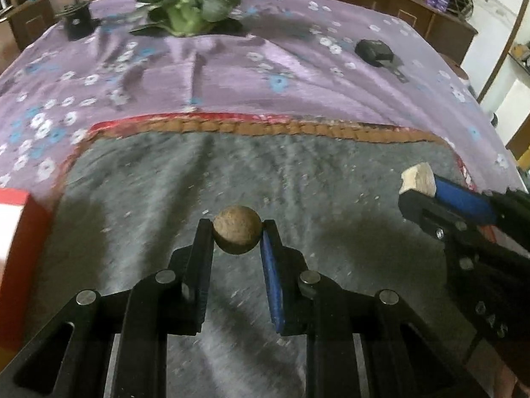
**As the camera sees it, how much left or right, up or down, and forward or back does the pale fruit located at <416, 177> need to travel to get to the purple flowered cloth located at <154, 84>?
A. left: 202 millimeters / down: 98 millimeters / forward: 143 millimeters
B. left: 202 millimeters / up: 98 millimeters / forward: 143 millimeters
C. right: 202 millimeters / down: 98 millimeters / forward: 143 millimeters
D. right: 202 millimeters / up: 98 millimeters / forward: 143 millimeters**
B

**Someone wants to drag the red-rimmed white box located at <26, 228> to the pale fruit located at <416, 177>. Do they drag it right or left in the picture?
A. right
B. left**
A

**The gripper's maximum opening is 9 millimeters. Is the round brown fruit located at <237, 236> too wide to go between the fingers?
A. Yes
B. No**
A

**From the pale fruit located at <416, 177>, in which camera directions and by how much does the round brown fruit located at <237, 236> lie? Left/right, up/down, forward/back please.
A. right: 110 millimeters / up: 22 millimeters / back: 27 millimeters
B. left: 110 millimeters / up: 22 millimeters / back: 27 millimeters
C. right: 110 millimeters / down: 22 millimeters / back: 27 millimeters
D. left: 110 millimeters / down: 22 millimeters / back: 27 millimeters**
D

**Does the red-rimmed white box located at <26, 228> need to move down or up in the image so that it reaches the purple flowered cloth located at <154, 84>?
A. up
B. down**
A

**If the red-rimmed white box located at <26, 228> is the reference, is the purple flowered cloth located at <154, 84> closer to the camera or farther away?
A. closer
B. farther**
B

